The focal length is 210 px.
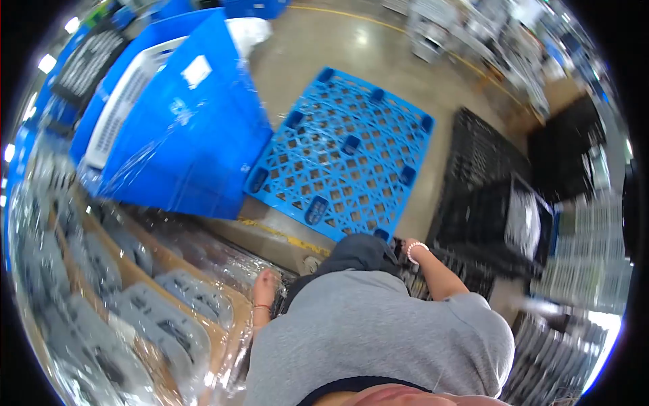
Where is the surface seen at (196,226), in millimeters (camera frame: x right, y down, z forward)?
(-862, 100, 1267)

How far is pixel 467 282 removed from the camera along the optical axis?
48.54 inches

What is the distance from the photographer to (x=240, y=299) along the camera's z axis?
0.643 m

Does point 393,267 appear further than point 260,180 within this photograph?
No

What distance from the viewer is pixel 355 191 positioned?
129.7 cm

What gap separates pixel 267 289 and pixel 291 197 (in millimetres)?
811

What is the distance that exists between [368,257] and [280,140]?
41.37 inches

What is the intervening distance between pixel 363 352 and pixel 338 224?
1.117 m

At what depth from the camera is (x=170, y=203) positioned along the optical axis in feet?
2.121

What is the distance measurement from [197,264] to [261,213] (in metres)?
0.702

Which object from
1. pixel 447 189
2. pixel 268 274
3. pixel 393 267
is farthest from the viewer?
pixel 447 189

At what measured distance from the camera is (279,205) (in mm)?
1292

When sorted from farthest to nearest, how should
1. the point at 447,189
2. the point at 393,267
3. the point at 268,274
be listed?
the point at 447,189, the point at 268,274, the point at 393,267

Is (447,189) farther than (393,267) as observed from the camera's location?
Yes

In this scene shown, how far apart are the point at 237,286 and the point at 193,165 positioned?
0.530 m

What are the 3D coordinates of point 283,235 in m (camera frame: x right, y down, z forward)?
(-0.244, 0.156, 1.377)

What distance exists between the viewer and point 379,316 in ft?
0.670

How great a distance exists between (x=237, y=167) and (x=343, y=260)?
0.880 meters

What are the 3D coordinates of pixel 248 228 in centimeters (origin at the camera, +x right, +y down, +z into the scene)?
(-48.7, 11.8, 137.1)

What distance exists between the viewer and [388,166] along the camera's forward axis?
1.293 metres

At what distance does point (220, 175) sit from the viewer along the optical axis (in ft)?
3.152

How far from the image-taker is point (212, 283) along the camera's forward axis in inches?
25.44
